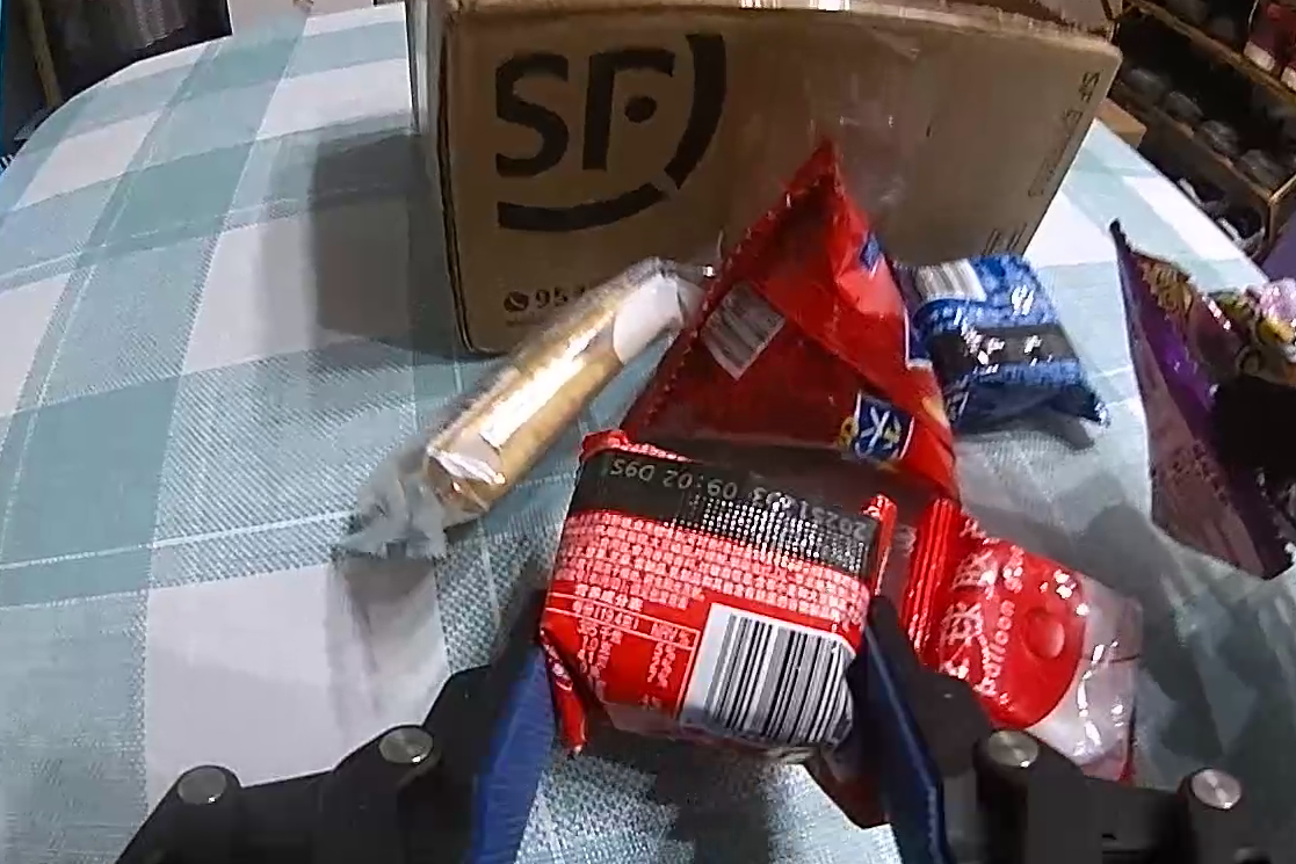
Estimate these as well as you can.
<question>Width of the red snack pack @ (708,596) greater than 2.2 cm?</question>
<answer>Yes</answer>
<question>Between the brown cardboard box @ (612,124) and the red snack pack @ (708,596), how far is it, in cm?</question>
<answer>10.2 cm</answer>
<question>Could you check which is nearer to the camera, the brown cardboard box @ (612,124) or the red snack pack @ (708,596)?</question>
<answer>The red snack pack</answer>
